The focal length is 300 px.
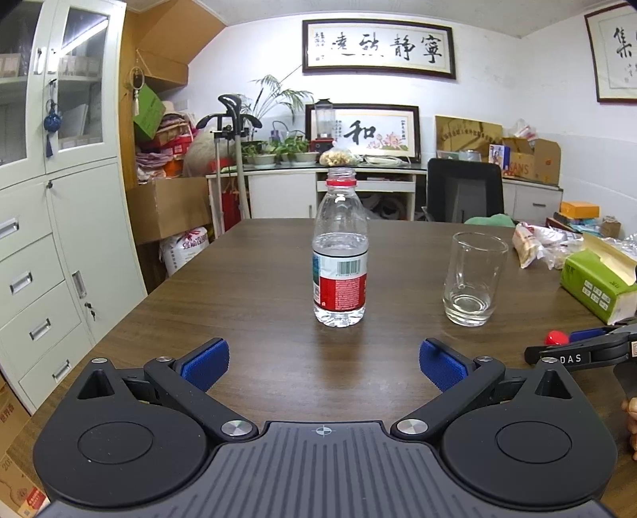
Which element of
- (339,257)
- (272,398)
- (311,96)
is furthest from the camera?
(311,96)

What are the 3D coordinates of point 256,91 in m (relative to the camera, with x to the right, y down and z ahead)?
(-0.497, -1.328, 1.892)

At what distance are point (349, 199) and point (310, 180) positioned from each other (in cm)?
140.0

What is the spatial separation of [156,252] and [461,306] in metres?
1.782

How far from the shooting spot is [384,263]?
48.4cm

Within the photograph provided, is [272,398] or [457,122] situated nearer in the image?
[272,398]

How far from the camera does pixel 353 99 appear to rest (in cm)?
189.8

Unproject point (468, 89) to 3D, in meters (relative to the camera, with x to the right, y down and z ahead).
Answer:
(1.116, -1.387, 1.775)

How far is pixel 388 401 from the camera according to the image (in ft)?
0.737

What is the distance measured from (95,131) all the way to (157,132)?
104.0 cm

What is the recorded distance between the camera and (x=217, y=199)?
170.4cm

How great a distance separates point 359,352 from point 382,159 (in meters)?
1.580

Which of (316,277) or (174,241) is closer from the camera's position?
(316,277)

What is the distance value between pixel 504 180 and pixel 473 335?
5.554ft

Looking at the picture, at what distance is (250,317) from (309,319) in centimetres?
7.1

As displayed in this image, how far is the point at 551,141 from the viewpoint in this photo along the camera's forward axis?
152.0 cm

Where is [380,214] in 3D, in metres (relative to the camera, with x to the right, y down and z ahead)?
(0.373, -0.357, 1.899)

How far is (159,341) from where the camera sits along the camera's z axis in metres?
0.292

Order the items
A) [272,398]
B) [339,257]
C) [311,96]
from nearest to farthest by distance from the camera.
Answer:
[272,398] → [339,257] → [311,96]

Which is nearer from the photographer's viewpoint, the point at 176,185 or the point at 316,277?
the point at 316,277

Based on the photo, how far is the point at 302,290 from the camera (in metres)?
0.404

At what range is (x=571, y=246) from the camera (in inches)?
15.50

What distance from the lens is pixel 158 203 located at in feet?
4.301
